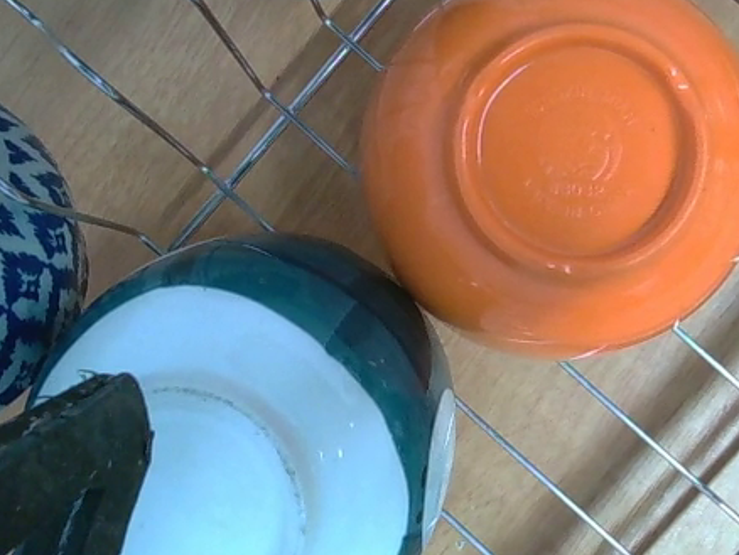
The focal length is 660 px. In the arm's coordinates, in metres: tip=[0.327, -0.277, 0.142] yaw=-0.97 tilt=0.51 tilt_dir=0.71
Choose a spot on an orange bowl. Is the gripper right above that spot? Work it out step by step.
Orange bowl: at (566, 144)
Going straight down, the gripper lands at: (474, 331)
Gap right in the image: about 0.021 m
Gap up in the image: about 0.045 m
Image right, in the arm's axes = (cos(yaw), sin(yaw)) = (cos(-0.97), sin(-0.97)) = (0.565, -0.825)
Image up, in the arm's axes = (-sin(yaw), cos(yaw)) = (0.825, 0.565)
Move = gap right * image right + gap up * image up = 0.021 * (0.565, -0.825) + 0.045 * (0.825, 0.565) = (0.049, 0.008) m
Target = tip + move = (0.327, -0.277) + (0.049, 0.008) = (0.376, -0.269) m
Distance to move = sqrt(0.049^2 + 0.008^2) = 0.050 m
Lined up (within 0.02 m)? 0.050 >= 0.02, so no
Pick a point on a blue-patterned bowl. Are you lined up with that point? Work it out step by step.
Blue-patterned bowl: at (0, 264)
Going straight down, the gripper lands at: (474, 331)
Gap right in the image: about -0.115 m
Gap up in the image: about 0.017 m
Image right, in the arm's axes = (cos(yaw), sin(yaw)) = (cos(-0.97), sin(-0.97)) = (0.565, -0.825)
Image up, in the arm's axes = (-sin(yaw), cos(yaw)) = (0.825, 0.565)
Move = gap right * image right + gap up * image up = -0.115 * (0.565, -0.825) + 0.017 * (0.825, 0.565) = (-0.051, 0.104) m
Target = tip + move = (0.327, -0.277) + (-0.051, 0.104) = (0.276, -0.173) m
Distance to move = sqrt((-0.051)^2 + 0.104^2) = 0.116 m
Lined up (within 0.02 m)? 0.116 >= 0.02, so no
